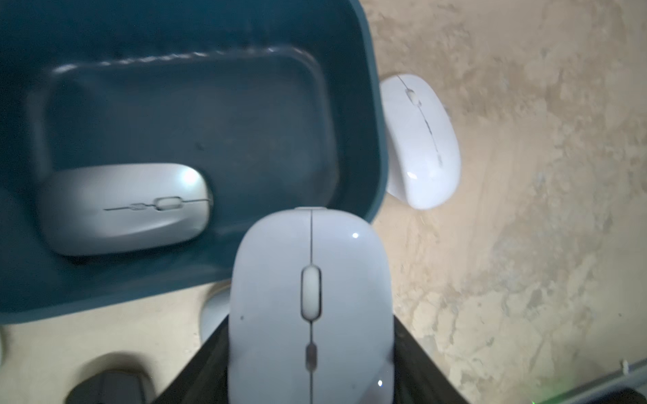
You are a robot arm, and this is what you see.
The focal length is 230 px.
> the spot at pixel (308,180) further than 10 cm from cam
yes
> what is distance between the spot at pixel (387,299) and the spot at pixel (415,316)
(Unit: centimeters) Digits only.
16.9
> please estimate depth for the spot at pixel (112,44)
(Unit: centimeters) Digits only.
14.3
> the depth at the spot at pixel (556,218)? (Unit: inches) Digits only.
9.5
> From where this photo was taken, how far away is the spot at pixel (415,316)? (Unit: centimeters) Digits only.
21.4
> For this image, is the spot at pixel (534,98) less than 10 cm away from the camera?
no
